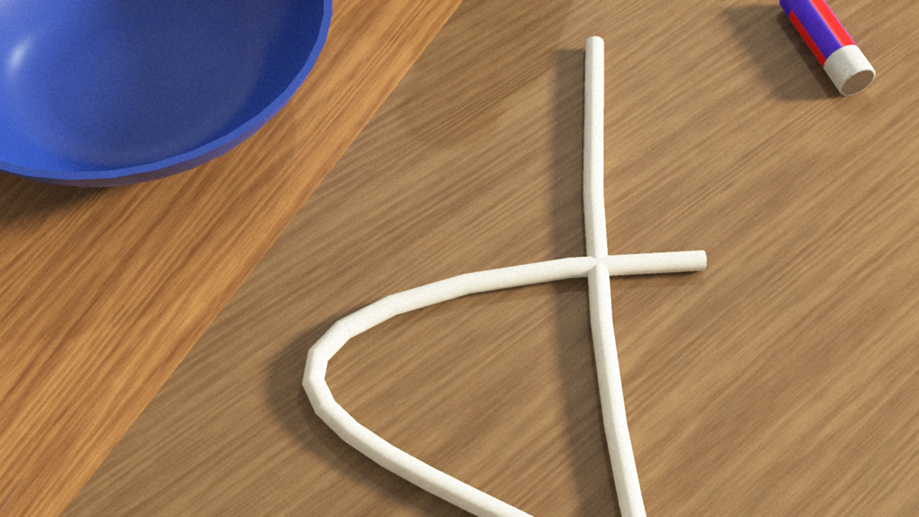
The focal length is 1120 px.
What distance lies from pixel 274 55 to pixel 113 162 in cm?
7.1

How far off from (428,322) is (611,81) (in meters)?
0.128

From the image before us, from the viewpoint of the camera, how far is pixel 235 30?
433 mm

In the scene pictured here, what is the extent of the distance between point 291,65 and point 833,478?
22.9 cm

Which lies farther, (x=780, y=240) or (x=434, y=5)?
(x=434, y=5)

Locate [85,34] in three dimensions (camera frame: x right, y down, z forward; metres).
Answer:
(-0.144, -0.086, 0.432)

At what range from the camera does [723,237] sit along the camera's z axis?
0.389 meters

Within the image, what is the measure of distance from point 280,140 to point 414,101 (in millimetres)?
52

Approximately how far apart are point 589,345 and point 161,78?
18.9 centimetres

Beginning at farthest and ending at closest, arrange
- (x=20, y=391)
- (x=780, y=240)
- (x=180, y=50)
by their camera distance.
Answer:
1. (x=180, y=50)
2. (x=780, y=240)
3. (x=20, y=391)

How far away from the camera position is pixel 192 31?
17.08 inches

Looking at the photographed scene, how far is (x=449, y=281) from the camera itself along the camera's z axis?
0.368 meters

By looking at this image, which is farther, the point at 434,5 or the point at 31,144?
the point at 434,5

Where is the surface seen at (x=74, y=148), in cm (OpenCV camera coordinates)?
(-13.7, -3.9, 40.0)

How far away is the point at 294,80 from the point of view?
1.223 ft

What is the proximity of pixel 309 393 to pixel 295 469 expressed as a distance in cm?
2.4

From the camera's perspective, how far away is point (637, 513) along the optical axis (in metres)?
0.325

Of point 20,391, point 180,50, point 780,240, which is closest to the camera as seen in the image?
point 20,391

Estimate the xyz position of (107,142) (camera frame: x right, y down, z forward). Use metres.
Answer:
(-0.126, -0.041, 0.402)

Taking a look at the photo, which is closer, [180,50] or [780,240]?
[780,240]

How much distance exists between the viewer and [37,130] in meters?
0.404

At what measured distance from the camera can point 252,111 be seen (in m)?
0.401

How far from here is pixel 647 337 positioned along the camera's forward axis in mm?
366
